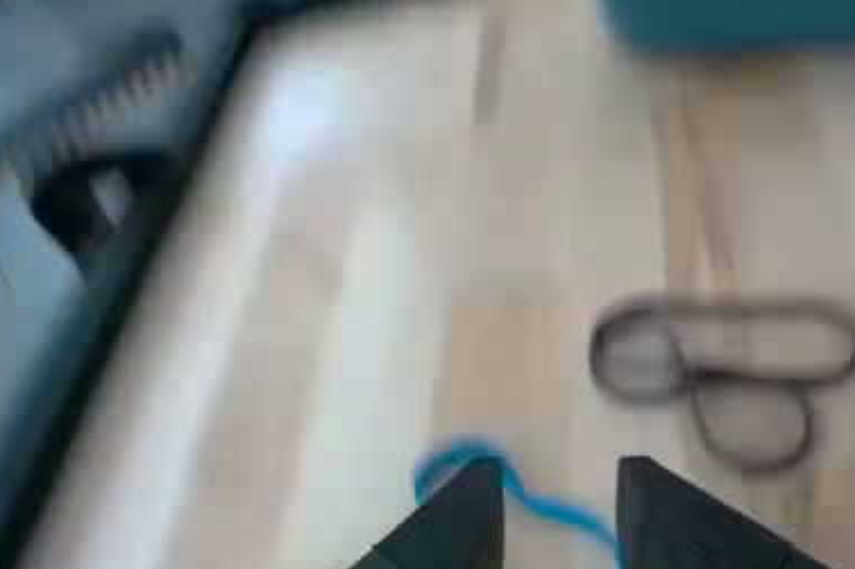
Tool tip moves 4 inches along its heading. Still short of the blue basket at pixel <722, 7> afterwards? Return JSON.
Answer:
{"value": true}
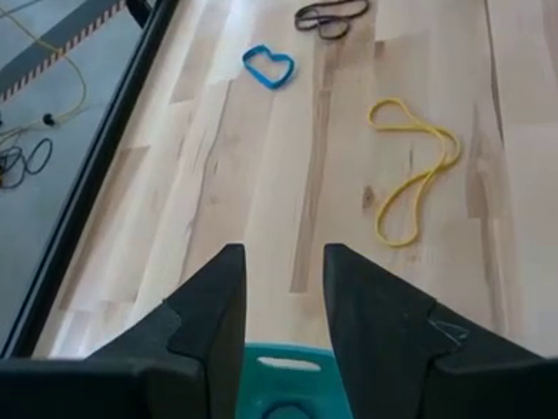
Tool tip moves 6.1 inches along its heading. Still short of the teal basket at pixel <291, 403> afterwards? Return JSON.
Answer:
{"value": false}
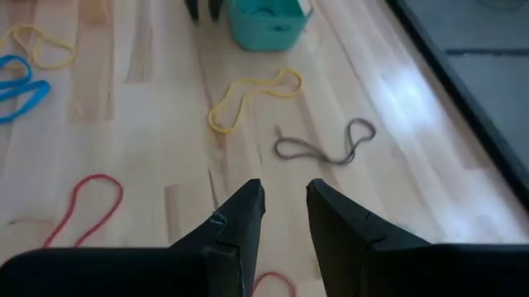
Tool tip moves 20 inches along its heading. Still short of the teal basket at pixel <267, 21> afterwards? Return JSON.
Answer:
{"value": false}
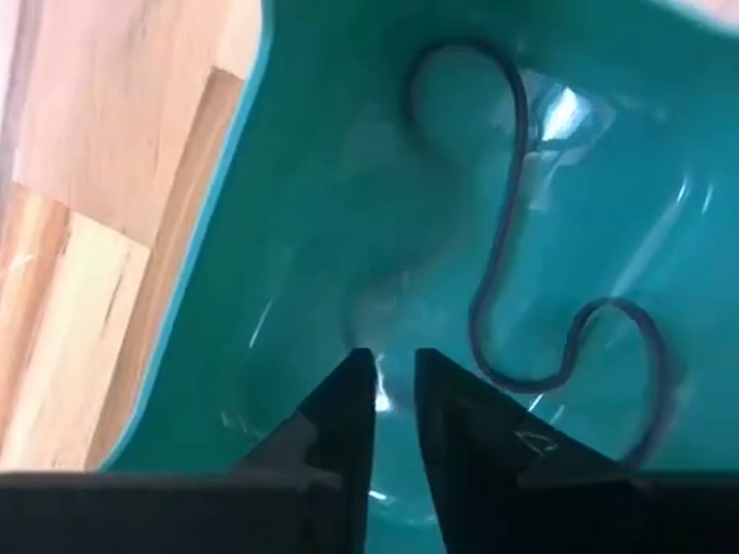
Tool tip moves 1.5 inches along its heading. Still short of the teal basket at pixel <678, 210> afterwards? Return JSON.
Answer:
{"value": false}
